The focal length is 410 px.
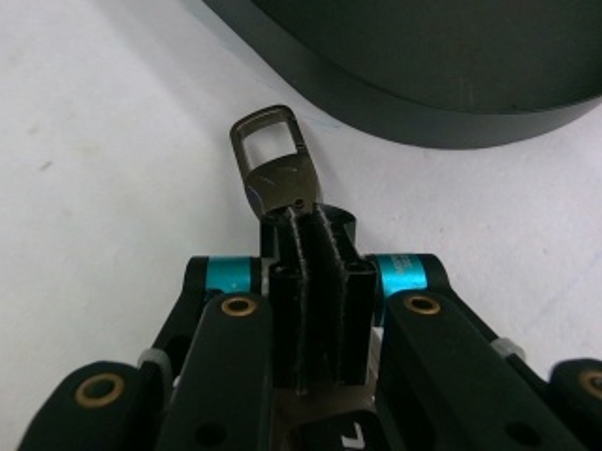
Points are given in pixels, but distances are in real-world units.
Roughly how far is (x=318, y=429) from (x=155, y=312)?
0.226 feet

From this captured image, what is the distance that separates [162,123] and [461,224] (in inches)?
4.17

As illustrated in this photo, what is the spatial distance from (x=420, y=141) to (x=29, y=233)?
0.442 ft

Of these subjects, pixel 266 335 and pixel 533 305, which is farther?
pixel 533 305

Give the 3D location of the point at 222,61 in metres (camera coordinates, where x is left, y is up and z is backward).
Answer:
(0.028, 0.058, -0.143)

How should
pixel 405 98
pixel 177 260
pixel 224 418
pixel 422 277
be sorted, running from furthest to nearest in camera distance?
pixel 177 260 → pixel 405 98 → pixel 422 277 → pixel 224 418

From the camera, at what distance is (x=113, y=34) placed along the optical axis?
0.471 feet

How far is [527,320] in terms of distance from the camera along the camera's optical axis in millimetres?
132

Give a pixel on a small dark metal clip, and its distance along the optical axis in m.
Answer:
[273,164], 0.105 m

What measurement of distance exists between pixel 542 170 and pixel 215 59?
11.6 centimetres

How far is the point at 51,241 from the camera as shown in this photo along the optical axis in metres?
0.132

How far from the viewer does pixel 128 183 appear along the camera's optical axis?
5.33 inches

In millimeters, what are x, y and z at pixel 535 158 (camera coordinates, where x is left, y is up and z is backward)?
(-75, 22, -140)

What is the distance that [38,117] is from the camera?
0.453 feet

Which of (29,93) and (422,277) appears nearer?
(422,277)

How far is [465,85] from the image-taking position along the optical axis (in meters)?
0.141

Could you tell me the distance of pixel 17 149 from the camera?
0.447 ft

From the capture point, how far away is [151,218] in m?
0.134
